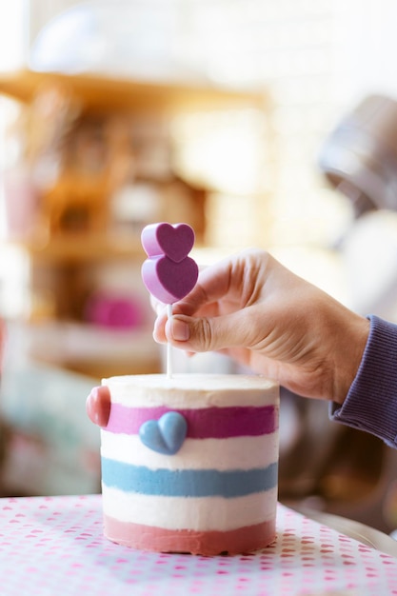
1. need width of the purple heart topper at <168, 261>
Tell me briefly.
3.3 centimetres
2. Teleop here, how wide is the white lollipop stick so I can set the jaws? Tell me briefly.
Maybe 0.3 centimetres.
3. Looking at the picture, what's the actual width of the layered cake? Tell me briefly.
Maybe 13.8 centimetres.
